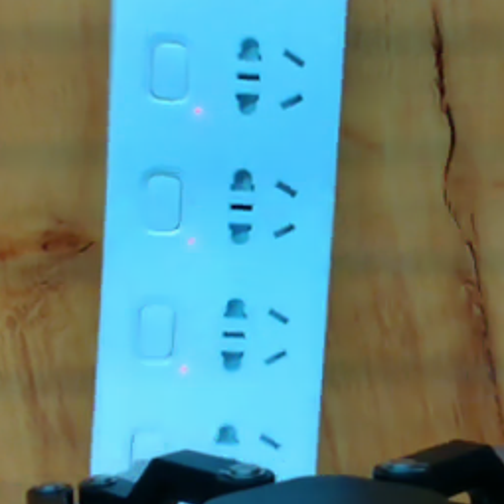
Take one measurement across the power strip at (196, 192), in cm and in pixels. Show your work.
Actual size ≈ 7.1 cm
Edges: (107, 189), (332, 198)
Size in pixels = √((332 − 107)² + (198 − 189)²) = 225 px
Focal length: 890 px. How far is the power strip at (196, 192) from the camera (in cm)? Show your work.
Depth = focal length × actual size / size in pixels = 890 × 7.1 / 225 = 28.1 cm
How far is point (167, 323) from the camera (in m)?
0.283
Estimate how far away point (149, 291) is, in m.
0.281
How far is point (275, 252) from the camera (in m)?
0.287
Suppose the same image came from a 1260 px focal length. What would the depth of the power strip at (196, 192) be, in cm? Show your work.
Depth = focal length × actual size / size in pixels = 1260 × 7.1 / 225 = 39.8 cm
